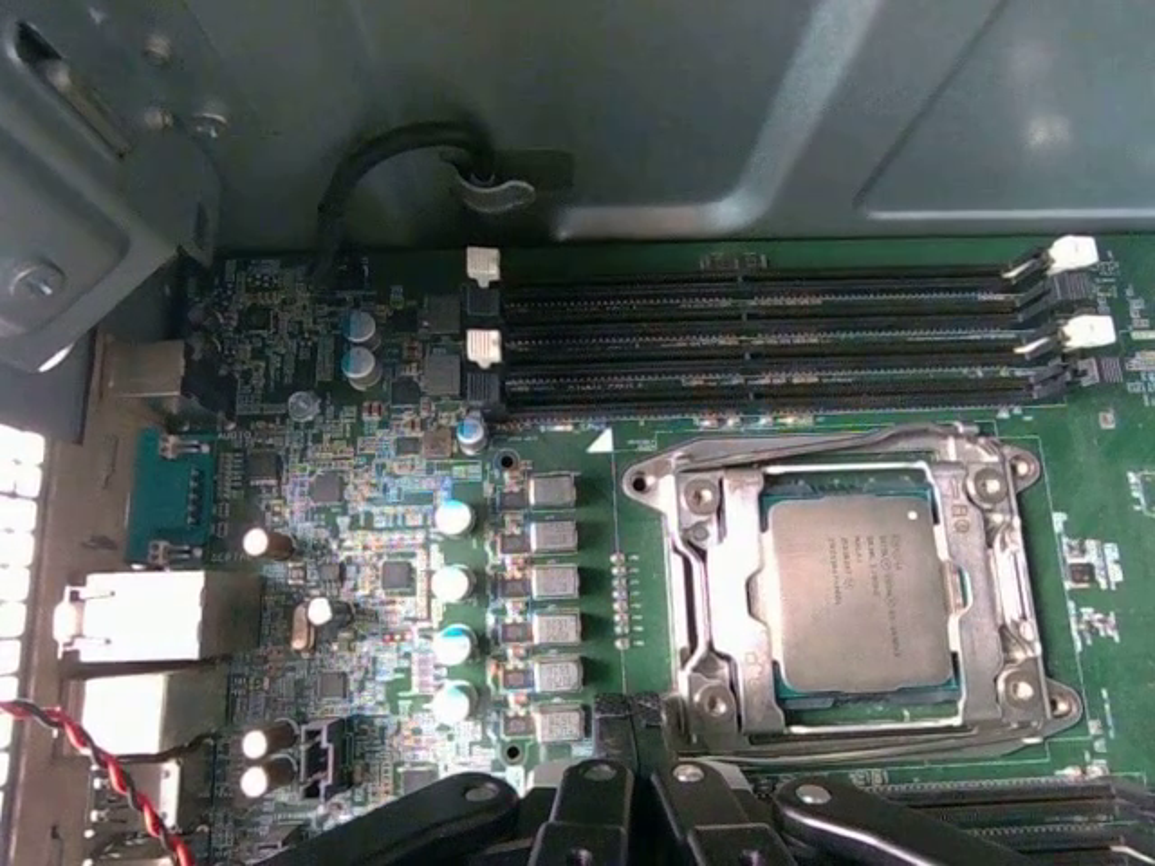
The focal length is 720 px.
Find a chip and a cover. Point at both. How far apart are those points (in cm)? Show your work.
Chip: pixel (865, 592), depth ≈ 16.1 cm
Cover: pixel (984, 596), depth ≈ 16.3 cm
Offset in the image plane ≈ 2.9 cm
Depth offset = 16.3 - 16.1 = 0.2 cm
Total distance = √(offset in the image plane² + depth offset²) = √(2.9² + 0.2²) = 2.9 cm
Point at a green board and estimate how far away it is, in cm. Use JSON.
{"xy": [542, 388], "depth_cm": 17.6}
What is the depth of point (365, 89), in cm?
13.3
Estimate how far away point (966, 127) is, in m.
0.148
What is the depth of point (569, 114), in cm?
14.5
